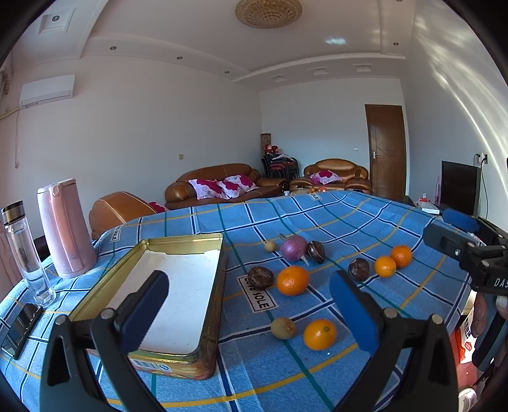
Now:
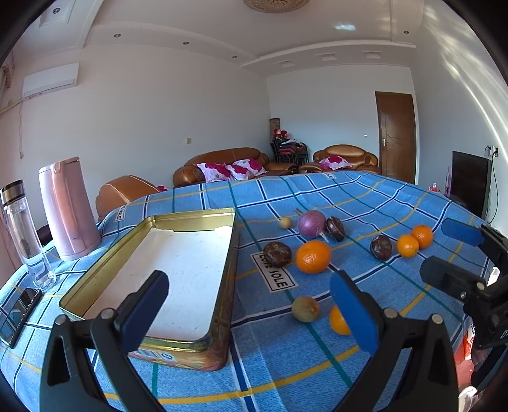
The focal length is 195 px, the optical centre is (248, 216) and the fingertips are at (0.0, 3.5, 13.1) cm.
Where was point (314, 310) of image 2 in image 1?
[289, 329]
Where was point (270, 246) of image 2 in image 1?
[254, 270]
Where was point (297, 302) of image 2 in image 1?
[275, 322]
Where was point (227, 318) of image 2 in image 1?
[215, 336]
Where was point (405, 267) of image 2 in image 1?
[381, 287]
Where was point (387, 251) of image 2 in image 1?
[364, 273]
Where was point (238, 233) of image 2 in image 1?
[226, 256]
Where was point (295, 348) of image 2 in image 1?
[273, 361]
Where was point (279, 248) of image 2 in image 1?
[262, 273]
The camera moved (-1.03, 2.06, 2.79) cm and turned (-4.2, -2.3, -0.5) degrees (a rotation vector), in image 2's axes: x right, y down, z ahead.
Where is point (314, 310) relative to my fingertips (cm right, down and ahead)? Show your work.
Match in image 1: (289, 329)
Lens distortion: too large to triangulate
Depth ≈ 16.0 cm
Right of the camera ≈ 6.2 cm
Down from the camera ≈ 8.8 cm
From the fingertips = (right, down, depth) - fingertips = (6.2, 8.8, 16.0) - (0.0, 3.5, 13.1) = (6.2, 5.3, 2.9) cm
Would the fingertips close on that exact spot? no
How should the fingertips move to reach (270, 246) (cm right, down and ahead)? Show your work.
Match in image 1: (254, 270)
Lens distortion: small
Without the rotation = (254, 270) rotated by (4.2, 2.3, 0.5) degrees = (261, 255)
Shift in x = 261 - 270 = -9 px, too small to triangulate
Depth ≈ 26.8 cm
Right of the camera = (x - centre x) × depth / focal length = (270 - 248) × 26.8 / 195 = 3.0 cm
Down from the camera = (y - centre y) × depth / focal length = (246 - 216) × 26.8 / 195 = 4.1 cm
From the fingertips = (right, down, depth) - fingertips = (3.0, 4.1, 26.8) - (0.0, 3.5, 13.1) = (3.0, 0.6, 13.7) cm
Would the fingertips close on that exact spot? no
